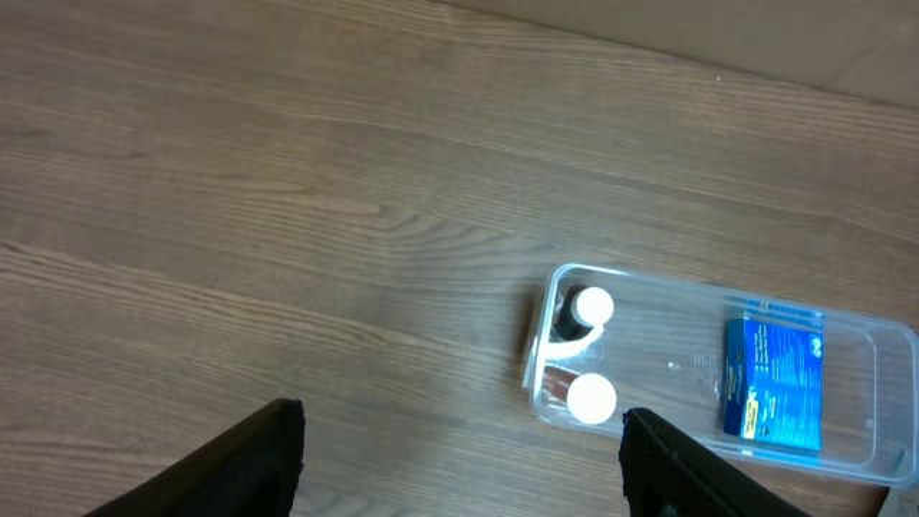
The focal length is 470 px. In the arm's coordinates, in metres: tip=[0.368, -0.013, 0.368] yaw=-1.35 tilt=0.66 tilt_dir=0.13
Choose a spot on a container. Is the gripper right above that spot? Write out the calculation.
Container: pixel (652, 351)
Where the gripper would land: (433, 367)
Gap right in the picture: about 0.225 m
Gap up in the picture: about 0.019 m
Picture right, in the arm's axes = (cos(yaw), sin(yaw)) = (cos(-1.35), sin(-1.35)) = (0.219, -0.976)
Picture up, in the arm's axes = (-sin(yaw), cos(yaw)) = (0.976, 0.219)
Move = gap right * picture right + gap up * picture up = 0.225 * (0.219, -0.976) + 0.019 * (0.976, 0.219) = (0.068, -0.215) m
Goal = tip + move = (0.368, -0.013) + (0.068, -0.215) = (0.436, -0.228) m
Distance to move = sqrt(0.068^2 + (-0.215)^2) = 0.225 m
Lined up (within 0.02 m)? 0.225 >= 0.02, so no
